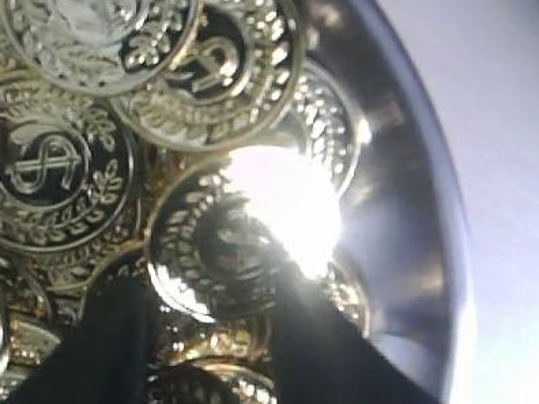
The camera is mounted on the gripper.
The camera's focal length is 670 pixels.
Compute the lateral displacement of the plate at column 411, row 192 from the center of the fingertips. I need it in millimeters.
33 mm right to line up with the plate at column 411, row 192.
